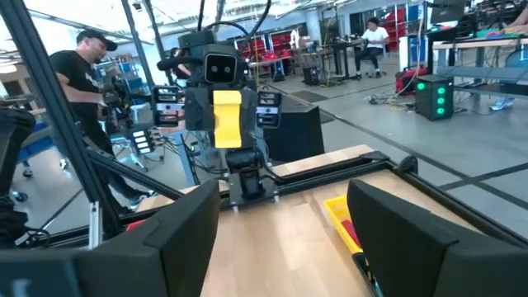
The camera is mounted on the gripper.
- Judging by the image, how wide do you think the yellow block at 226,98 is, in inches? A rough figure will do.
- around 1 inch
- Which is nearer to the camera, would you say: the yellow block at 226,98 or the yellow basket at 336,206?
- the yellow block
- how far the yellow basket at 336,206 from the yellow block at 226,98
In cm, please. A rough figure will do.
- around 33 centimeters
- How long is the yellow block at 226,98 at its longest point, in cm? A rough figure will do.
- around 7 centimeters
